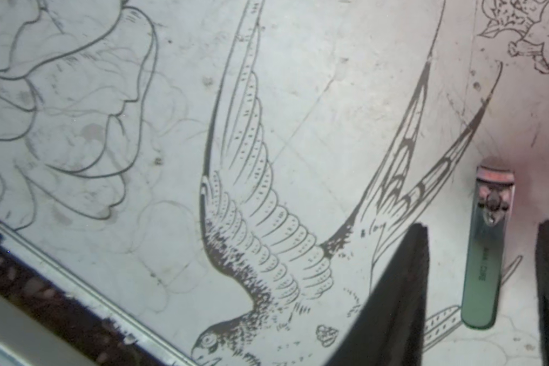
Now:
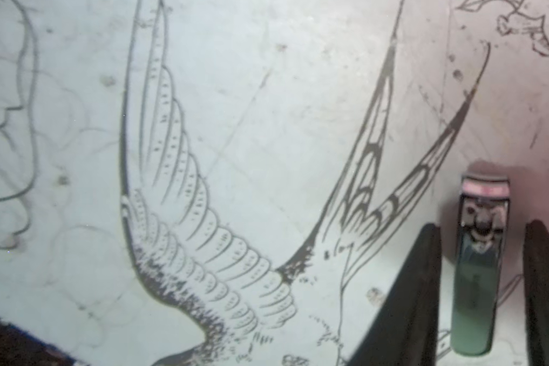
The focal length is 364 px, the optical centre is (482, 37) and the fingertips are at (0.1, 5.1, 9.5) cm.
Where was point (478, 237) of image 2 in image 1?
[489, 213]
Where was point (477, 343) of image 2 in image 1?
[483, 316]
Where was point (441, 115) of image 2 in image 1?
[463, 117]
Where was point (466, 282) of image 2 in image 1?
[477, 254]
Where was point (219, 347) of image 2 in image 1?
[264, 316]
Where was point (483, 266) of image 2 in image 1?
[492, 240]
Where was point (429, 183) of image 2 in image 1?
[450, 173]
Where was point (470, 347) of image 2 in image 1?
[477, 320]
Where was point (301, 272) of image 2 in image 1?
[340, 248]
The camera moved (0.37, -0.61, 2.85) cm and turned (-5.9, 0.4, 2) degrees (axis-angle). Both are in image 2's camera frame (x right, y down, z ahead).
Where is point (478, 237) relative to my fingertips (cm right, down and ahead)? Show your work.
In image 1: (489, 213)
Lens distortion: small
Corrected for the turn = (489, 213) rotated by (5.9, -0.4, -2) degrees = (491, 168)
Shift in y = 168 - 237 = -69 px
Pixels from centre = 168 - 37 = 131 px
Depth = (focal length × move down - pixels from centre × move ahead) / shift = (364 × (-0.61) - 131 × 2.85) / (-69) = (-222.04 - 373.35) / (-69) = -595.39 / (-69) = 8.6 cm
Right of the camera ≈ -0.1 cm
Down from the camera ≈ 4.4 cm
From the fingertips = (right, down, depth) - fingertips = (-0.1, 4.4, 8.6) - (0.1, 5.1, 9.5) = (-0.2, -0.7, -0.9) cm
If I closed now, would that point be between the fingertips? yes
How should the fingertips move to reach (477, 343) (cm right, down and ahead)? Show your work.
In image 1: (483, 316)
Lens distortion: small
Corrected for the turn = (483, 316) rotated by (5.9, -0.4, -2) degrees = (489, 261)
Shift in y = 261 - 343 = -82 px
Pixels from centre = 261 - 37 = 224 px
Depth = (focal length × move down - pixels from centre × move ahead) / shift = (364 × (-0.61) - 224 × 2.85) / (-82) = (-222.04 - 638.4) / (-82) = -860.44 / (-82) = 10.5 cm
Right of the camera ≈ -0.1 cm
Down from the camera ≈ 8.2 cm
From the fingertips = (right, down, depth) - fingertips = (-0.1, 8.2, 10.5) - (0.1, 5.1, 9.5) = (-0.2, 3.1, 1.0) cm
If I closed now, would that point be between the fingertips? no
